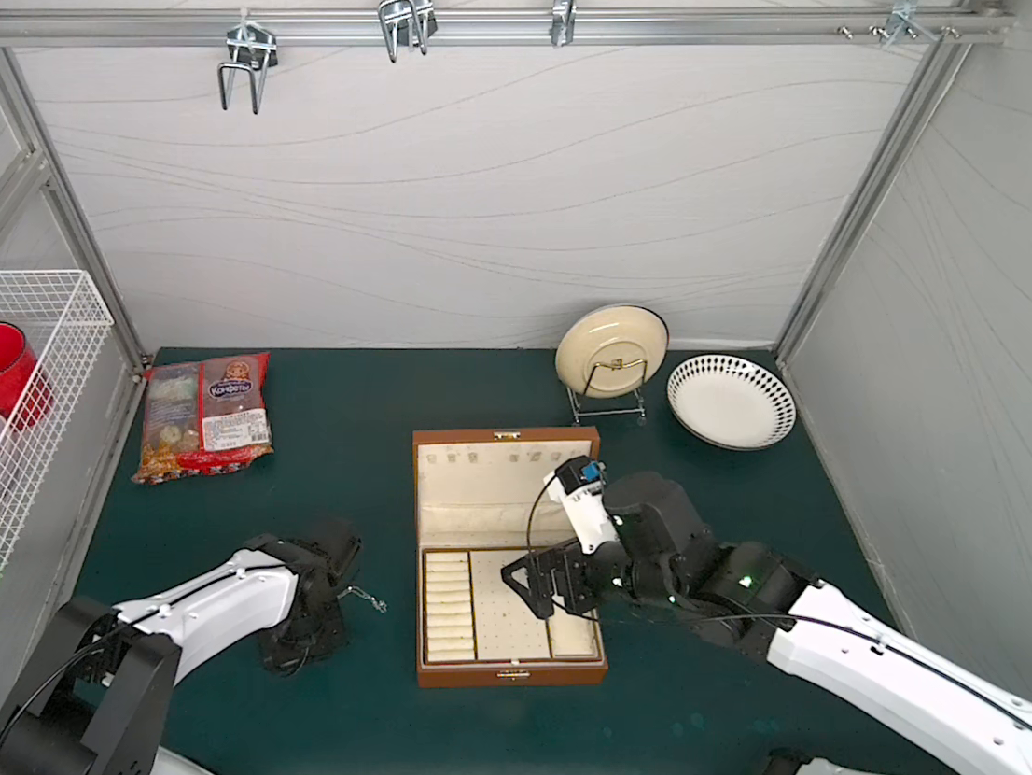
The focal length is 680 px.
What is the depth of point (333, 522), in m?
0.760
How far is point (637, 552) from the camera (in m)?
0.594
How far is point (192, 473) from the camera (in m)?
1.063
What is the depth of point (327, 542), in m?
0.743
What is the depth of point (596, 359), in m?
1.042
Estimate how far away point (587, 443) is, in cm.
86.1
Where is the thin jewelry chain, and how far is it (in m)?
(383, 607), 0.931 m
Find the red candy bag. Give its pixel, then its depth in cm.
(204, 415), 108.3 cm
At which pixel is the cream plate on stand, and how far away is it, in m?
(608, 351), 1.030 m
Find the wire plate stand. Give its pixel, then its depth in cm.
(637, 412), 112.3 cm
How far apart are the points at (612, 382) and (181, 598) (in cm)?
74.9
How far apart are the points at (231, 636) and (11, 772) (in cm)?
17.0
